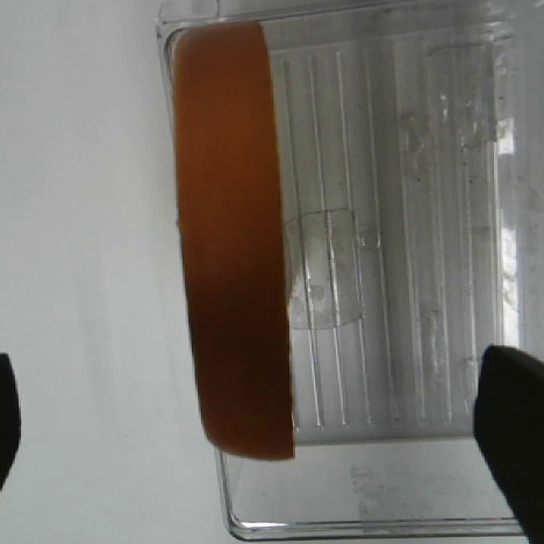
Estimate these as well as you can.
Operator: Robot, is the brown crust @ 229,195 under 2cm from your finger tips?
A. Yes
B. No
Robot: B
